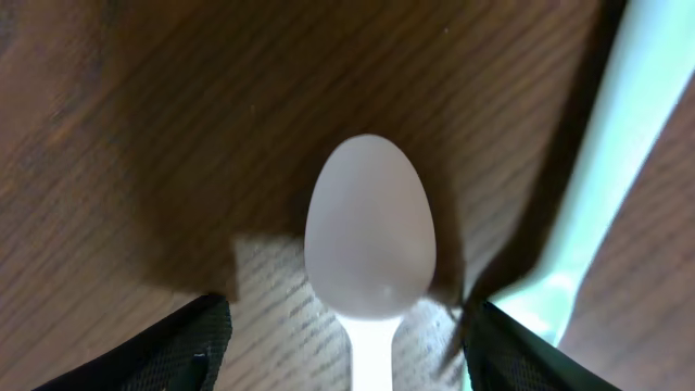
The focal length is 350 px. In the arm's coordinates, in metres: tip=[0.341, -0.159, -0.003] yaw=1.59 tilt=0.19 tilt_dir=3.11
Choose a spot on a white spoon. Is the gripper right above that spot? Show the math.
White spoon: pixel (370, 228)
Going straight down, the gripper lands at: (343, 317)
Error right in the image ~ 0.006 m
Error up in the image ~ 0.026 m
Image right, in the arm's axes = (cos(yaw), sin(yaw)) = (cos(1.59), sin(1.59)) = (-0.019, 1.000)
Image up, in the arm's axes = (-sin(yaw), cos(yaw)) = (-1.000, -0.019)
Move = error right * image right + error up * image up = 0.006 * (-0.019, 1.000) + 0.026 * (-1.000, -0.019) = (-0.026, 0.006) m
New position = tip + move = (0.341, -0.159) + (-0.026, 0.006) = (0.315, -0.153) m
Distance to move = sqrt((-0.026)**2 + 0.006**2) = 0.027 m
Lined up (within 0.02 m)? 0.027 >= 0.02, so no
